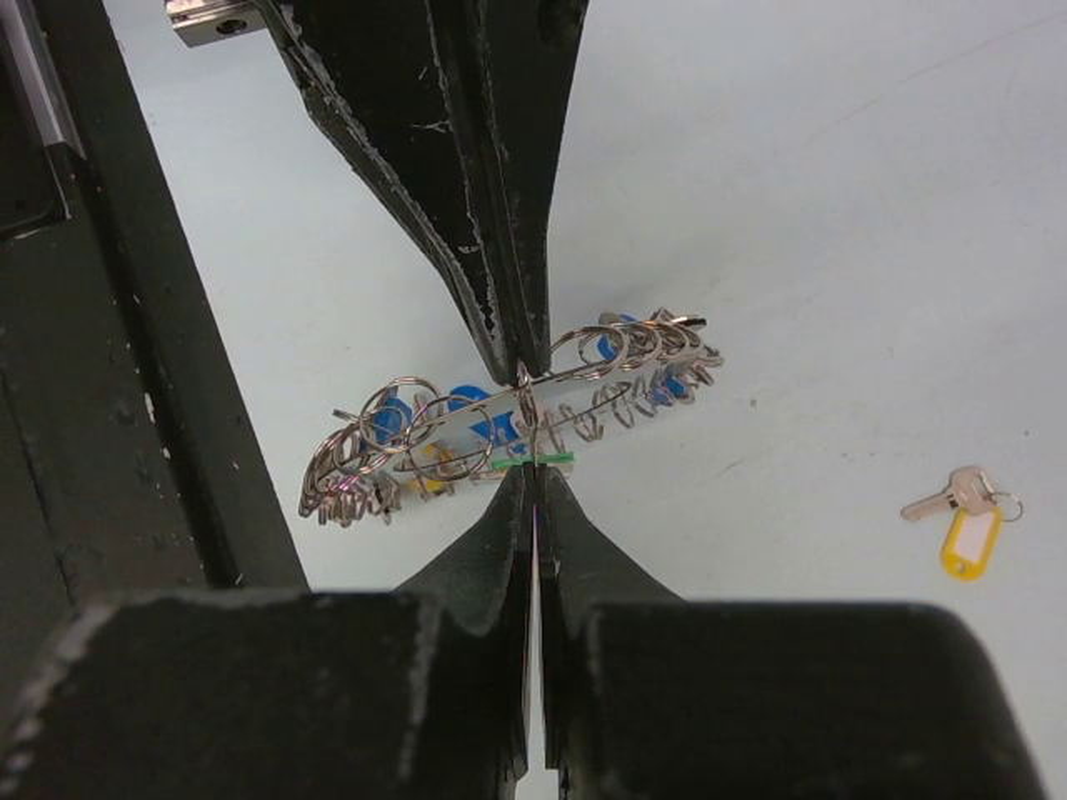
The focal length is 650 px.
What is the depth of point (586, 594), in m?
0.077
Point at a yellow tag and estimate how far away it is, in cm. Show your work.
Pixel: (972, 534)
Endpoints: (957, 578), (980, 516)
Size in the image = √((980 - 957)² + (578 - 516)²) = 66 px
True size ≈ 3.7 cm
Distance from the camera = focal length · true size / size in the image = 650 · 3.7 / 66 = 36.4 cm
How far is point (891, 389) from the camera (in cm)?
36.2
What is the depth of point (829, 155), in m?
0.382
